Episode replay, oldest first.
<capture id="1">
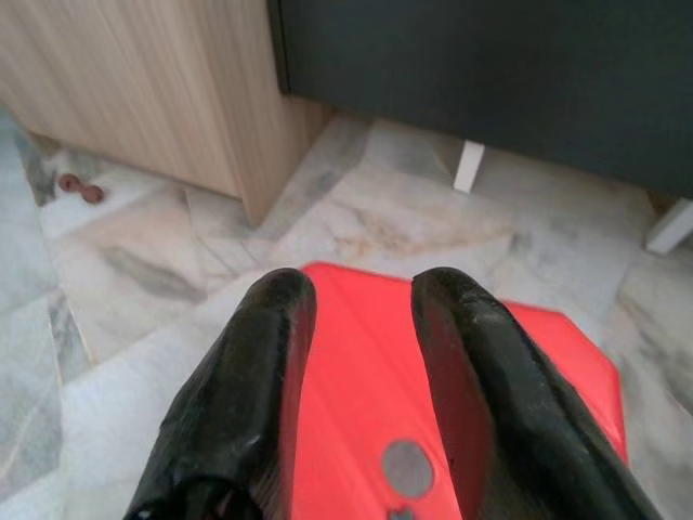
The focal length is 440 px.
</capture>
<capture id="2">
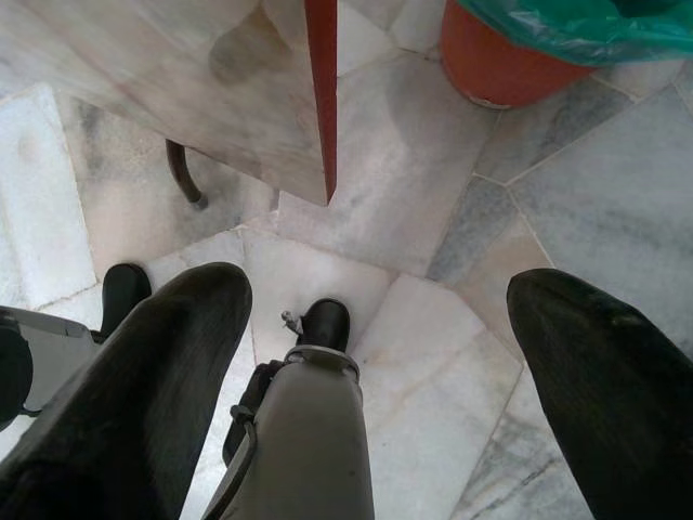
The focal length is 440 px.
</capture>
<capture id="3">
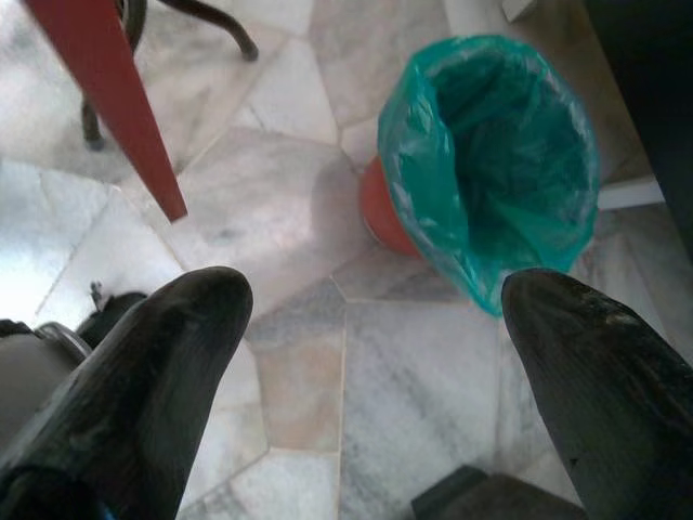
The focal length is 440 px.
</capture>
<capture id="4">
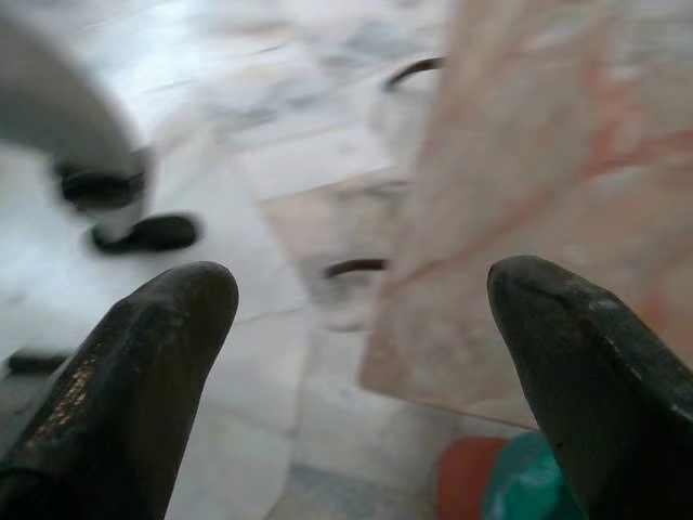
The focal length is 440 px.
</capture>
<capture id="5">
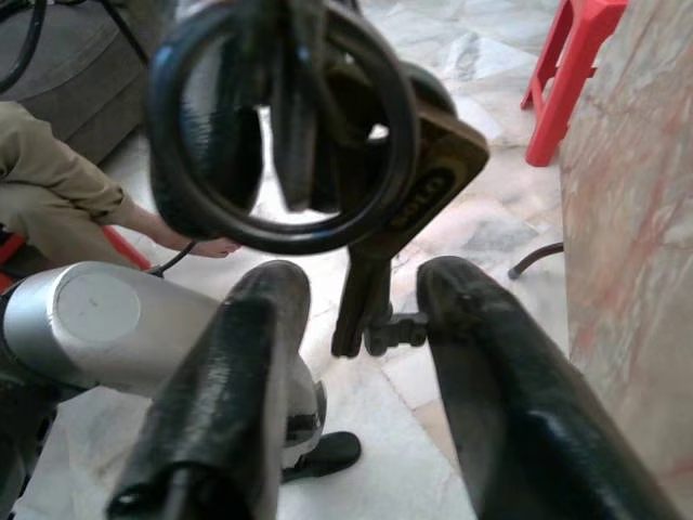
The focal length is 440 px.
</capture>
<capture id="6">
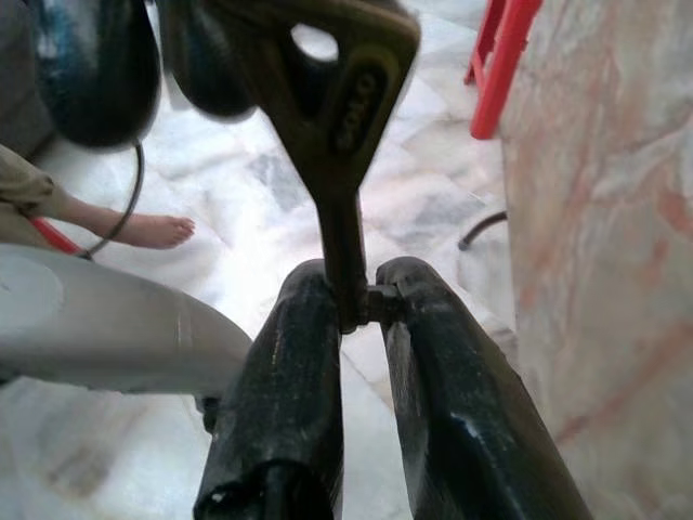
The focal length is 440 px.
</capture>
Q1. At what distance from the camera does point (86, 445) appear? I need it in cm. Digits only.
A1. 85.3

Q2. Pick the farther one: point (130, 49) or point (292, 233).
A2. point (292, 233)

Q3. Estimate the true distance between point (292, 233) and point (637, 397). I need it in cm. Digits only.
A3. 86.4

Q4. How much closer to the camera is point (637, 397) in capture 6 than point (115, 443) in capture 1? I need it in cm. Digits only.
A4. 34.0

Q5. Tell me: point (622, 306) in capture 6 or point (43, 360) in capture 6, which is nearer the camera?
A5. point (43, 360) in capture 6

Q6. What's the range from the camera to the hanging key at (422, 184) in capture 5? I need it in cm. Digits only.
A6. 8.2

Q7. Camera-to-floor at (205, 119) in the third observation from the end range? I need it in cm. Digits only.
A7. 88.3

